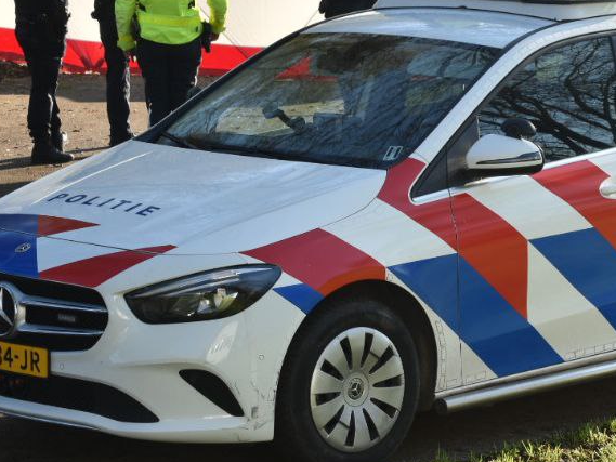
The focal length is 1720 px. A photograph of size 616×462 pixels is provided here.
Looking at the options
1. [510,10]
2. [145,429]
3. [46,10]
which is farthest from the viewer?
[46,10]

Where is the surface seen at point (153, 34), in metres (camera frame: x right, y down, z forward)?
(-1.03, -1.31, 11.48)

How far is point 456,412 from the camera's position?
23.0 ft

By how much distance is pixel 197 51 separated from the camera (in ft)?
38.3

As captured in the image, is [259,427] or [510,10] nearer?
[259,427]

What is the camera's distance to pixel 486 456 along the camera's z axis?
6329mm

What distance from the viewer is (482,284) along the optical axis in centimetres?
634

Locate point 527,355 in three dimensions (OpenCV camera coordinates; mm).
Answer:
(836, 474, 6551)

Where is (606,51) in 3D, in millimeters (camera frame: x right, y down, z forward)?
(1221, -734, 6977)

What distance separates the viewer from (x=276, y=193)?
6.21 meters

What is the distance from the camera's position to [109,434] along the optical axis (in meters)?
6.32

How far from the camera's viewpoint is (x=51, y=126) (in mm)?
12998

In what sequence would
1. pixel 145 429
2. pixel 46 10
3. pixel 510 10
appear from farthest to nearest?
pixel 46 10 → pixel 510 10 → pixel 145 429

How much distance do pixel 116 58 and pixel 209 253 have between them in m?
7.10

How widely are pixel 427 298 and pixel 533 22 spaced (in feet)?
4.80

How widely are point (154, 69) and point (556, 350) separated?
5643 mm

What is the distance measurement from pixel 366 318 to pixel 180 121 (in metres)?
1.66

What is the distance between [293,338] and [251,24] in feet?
38.1

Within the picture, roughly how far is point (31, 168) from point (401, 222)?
23.4ft

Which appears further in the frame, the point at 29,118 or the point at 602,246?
the point at 29,118

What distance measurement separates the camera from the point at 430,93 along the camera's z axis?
6675 millimetres

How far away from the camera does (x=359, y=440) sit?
6.13m

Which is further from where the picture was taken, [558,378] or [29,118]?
[29,118]
